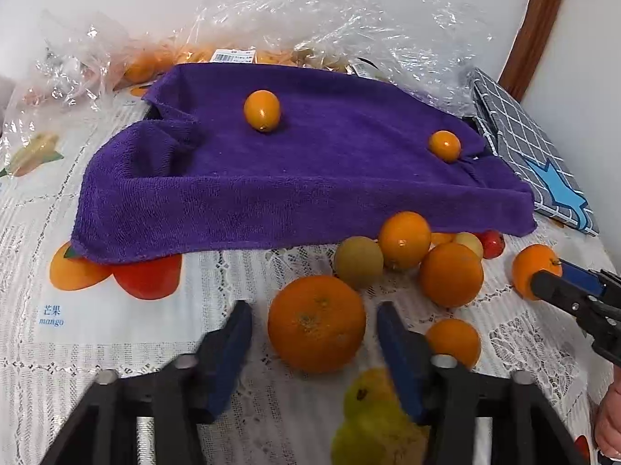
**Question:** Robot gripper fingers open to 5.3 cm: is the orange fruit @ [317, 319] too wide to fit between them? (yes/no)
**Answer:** No

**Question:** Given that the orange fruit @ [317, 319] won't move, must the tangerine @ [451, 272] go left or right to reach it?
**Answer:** Left

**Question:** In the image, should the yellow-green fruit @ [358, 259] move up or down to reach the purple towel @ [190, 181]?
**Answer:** Up

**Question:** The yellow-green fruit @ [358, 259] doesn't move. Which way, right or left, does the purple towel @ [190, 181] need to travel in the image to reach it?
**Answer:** Right

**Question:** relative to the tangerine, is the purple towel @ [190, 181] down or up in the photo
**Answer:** Up

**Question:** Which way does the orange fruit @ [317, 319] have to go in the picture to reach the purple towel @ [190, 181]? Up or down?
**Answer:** Up

